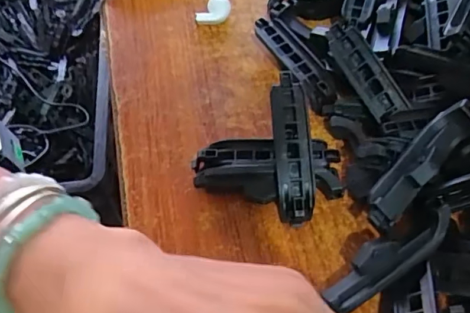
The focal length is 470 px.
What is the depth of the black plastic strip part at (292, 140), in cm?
24.0
